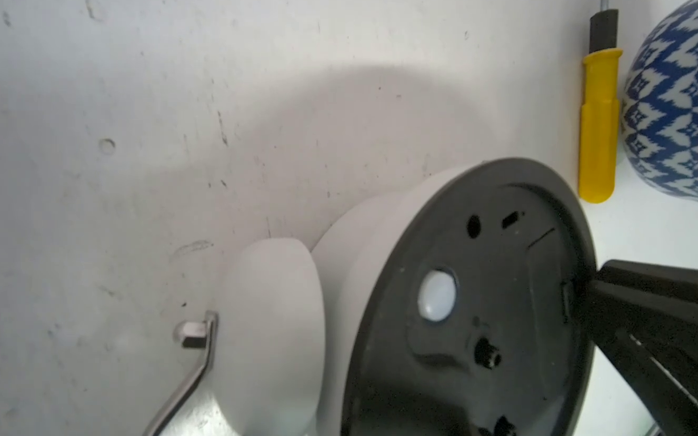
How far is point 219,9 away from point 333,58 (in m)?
0.040

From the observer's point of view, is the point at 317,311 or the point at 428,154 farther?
the point at 428,154

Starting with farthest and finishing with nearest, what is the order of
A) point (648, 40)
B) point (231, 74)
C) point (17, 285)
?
point (648, 40) > point (231, 74) > point (17, 285)

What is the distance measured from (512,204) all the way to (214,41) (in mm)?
99

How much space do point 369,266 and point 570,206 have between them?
0.268 feet

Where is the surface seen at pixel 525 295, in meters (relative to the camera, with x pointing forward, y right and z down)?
(0.118, 0.055, 0.023)

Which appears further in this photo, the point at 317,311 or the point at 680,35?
the point at 680,35

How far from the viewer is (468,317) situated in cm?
10.2

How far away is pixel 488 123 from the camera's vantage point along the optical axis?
18.3 cm

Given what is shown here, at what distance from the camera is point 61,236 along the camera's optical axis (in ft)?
0.265

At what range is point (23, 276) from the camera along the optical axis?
0.251 feet

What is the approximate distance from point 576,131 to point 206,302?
0.238m

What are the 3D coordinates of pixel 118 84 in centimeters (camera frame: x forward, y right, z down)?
(8.7, -6.0, -3.2)

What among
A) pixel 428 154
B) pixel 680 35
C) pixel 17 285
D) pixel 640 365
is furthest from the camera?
pixel 680 35

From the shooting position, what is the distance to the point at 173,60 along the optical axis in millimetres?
94

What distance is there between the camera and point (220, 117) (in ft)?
0.338

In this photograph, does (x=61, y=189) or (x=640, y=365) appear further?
(x=640, y=365)

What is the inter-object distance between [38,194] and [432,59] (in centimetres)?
14.6

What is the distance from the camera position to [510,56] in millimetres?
189

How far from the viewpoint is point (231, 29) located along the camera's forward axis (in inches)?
4.07

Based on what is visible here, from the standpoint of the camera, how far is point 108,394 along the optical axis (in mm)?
89

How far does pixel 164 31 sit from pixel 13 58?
0.035 metres

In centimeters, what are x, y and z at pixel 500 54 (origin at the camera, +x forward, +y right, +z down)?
(18.5, 7.3, -7.5)
